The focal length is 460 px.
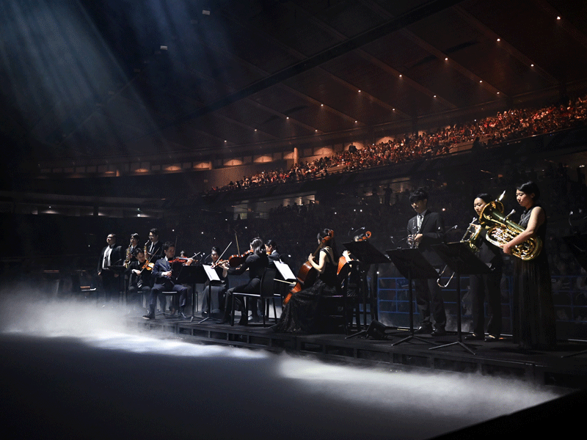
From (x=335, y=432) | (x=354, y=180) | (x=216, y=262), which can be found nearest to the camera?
(x=335, y=432)

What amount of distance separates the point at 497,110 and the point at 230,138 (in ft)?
38.9

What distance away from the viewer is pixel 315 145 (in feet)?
70.4

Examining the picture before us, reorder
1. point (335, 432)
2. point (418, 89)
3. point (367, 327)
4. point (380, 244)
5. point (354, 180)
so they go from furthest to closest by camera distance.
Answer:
1. point (418, 89)
2. point (354, 180)
3. point (380, 244)
4. point (367, 327)
5. point (335, 432)

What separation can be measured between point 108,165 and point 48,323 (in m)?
16.9

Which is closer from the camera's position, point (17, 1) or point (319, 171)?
point (17, 1)

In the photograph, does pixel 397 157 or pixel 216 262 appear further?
pixel 397 157

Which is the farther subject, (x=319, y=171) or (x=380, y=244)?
(x=319, y=171)

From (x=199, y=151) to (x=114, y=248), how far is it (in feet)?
49.8

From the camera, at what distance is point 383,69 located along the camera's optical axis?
1595 centimetres

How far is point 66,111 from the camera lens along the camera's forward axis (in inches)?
691

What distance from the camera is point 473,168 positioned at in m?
10.5

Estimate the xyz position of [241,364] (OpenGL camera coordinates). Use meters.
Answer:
(-0.51, -1.39, -4.41)

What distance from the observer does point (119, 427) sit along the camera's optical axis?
100 inches

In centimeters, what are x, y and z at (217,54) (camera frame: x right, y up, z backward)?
(-260, 567, -1559)

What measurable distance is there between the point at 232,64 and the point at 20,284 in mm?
9821

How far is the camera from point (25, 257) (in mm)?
13798

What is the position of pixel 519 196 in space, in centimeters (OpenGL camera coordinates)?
(190, 20, -387)

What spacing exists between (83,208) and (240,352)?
17776mm

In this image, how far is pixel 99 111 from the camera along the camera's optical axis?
18.6m

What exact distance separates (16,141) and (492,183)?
1928cm

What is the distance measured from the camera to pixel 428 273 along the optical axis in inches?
160

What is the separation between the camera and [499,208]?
12.9 ft
